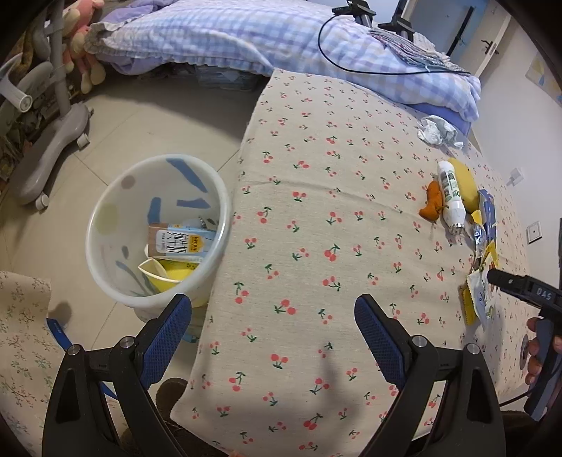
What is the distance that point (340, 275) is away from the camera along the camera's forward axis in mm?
192

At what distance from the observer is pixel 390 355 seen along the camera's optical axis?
6.1cm

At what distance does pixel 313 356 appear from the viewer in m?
0.16

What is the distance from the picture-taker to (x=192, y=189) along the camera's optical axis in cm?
29.2

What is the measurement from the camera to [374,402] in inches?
5.71

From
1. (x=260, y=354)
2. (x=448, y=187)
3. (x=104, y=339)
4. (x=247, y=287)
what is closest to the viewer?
(x=260, y=354)

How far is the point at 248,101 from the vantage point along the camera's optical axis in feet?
2.53

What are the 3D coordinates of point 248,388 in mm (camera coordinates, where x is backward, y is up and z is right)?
(-148, -126, -22)

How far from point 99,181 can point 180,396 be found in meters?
0.71

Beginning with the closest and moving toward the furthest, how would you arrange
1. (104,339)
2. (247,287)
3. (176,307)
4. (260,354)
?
(176,307) → (260,354) → (247,287) → (104,339)

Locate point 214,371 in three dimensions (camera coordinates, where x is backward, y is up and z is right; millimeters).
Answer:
(-154, -114, -52)

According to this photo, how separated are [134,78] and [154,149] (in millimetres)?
796

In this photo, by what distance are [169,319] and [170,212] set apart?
303 millimetres

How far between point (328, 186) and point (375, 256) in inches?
3.57

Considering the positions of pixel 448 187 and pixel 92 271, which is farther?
pixel 448 187

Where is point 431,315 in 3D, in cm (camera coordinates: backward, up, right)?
(-18.4, -8.6, 17.5)

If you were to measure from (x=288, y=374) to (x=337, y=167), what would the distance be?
0.744 ft

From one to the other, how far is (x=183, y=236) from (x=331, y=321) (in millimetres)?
236

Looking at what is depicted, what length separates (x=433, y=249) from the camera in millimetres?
217

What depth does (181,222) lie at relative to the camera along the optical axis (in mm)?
358

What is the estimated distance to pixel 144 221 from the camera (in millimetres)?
311

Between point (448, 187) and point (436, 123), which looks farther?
point (436, 123)
